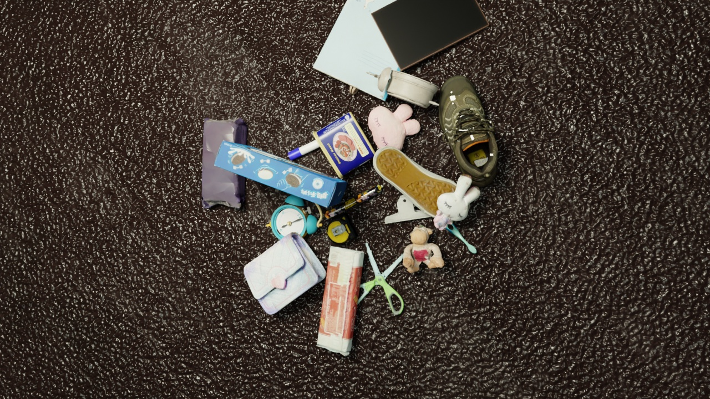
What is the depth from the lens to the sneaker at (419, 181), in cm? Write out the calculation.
Edge pixels: (377, 150), (439, 195)
Actual size across the line of sight ≈ 16.2 cm
Size in pixels = √((439 - 377)² + (195 - 150)²) = 77 px
Focal length ≈ 510 px
Distance from the camera = focal length × actual size / size in pixels = 510 × 16.2 / 77 = 107.3 cm
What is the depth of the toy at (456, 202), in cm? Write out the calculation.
Edge pixels: (435, 227), (477, 187)
Actual size across the line of sight ≈ 11.7 cm
Size in pixels = √((477 - 435)² + (227 - 187)²) = 58 px
Distance from the camera = focal length × actual size / size in pixels = 510 × 11.7 / 58 = 102.9 cm
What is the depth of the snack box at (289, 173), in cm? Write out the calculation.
Edge pixels: (218, 151), (342, 197)
Actual size across the line of sight ≈ 27.4 cm
Size in pixels = √((342 - 218)² + (197 - 151)²) = 132 px
Distance from the camera = focal length × actual size / size in pixels = 510 × 27.4 / 132 = 105.9 cm
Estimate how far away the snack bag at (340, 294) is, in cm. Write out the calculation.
Edge pixels: (347, 248), (332, 352)
Actual size across the line of sight ≈ 22.8 cm
Size in pixels = √((347 - 332)² + (352 - 248)²) = 105 px
Distance from the camera = focal length × actual size / size in pixels = 510 × 22.8 / 105 = 110.7 cm
